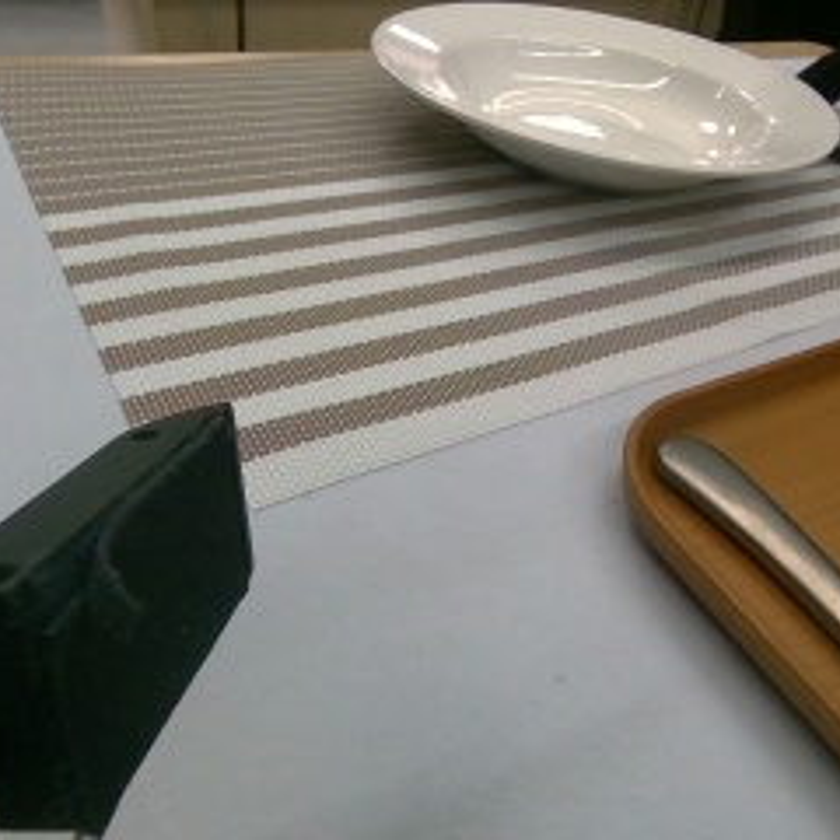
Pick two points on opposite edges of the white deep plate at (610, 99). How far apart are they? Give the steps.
Physical size ≈ 19.4 cm
Opposite edges: (376, 55), (832, 147)
Apparent size = √((832 - 376)² + (147 - 55)²) = 465 px
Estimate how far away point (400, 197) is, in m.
0.295
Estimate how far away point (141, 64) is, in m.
0.363
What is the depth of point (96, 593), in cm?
6.3
